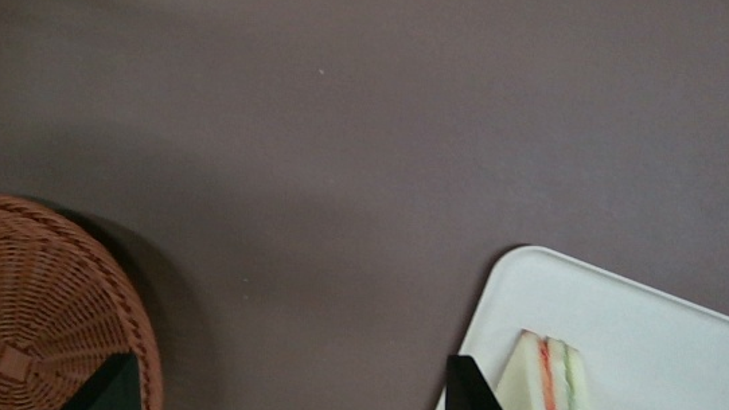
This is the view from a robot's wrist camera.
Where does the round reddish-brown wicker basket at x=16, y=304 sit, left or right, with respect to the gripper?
left

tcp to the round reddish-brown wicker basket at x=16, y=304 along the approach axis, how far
26.6 centimetres

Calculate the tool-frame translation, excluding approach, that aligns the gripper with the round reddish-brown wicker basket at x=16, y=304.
left 25.7 centimetres / down 8.6 centimetres

